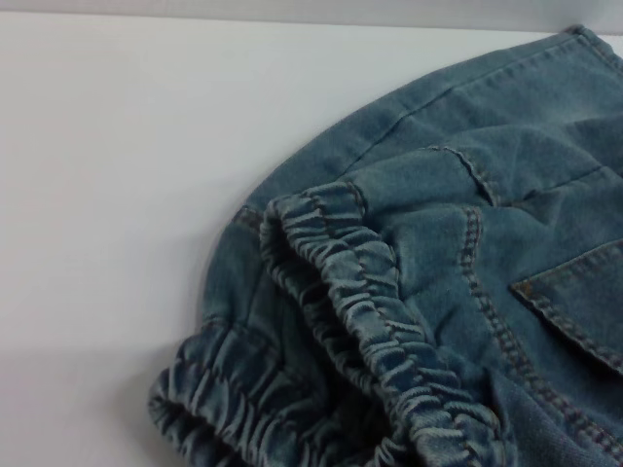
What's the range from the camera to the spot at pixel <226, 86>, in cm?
32.9
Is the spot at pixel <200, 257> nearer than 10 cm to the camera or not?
No.
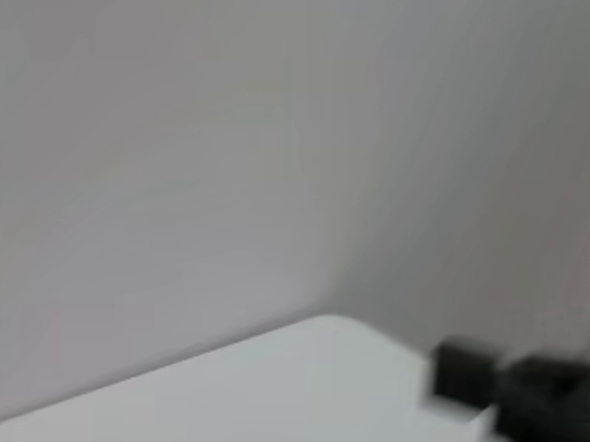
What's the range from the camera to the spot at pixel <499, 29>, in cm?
76.7
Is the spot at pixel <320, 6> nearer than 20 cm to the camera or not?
No.
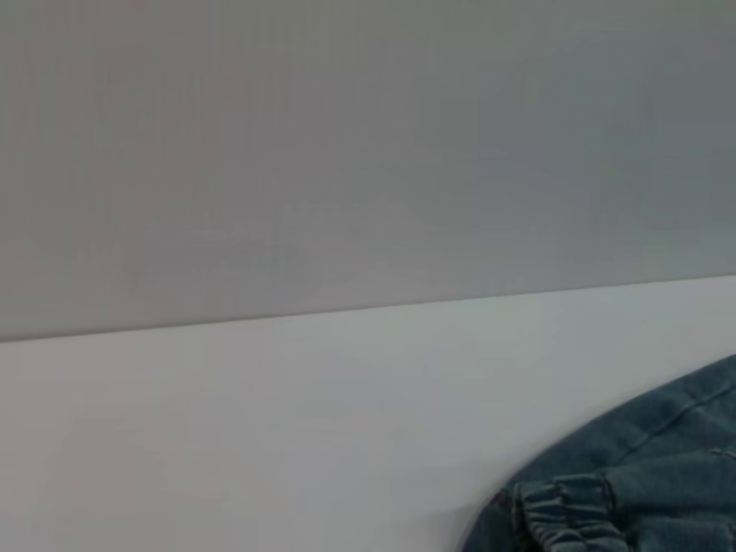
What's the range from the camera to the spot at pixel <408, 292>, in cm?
44.4
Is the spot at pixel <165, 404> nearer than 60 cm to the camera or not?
Yes.
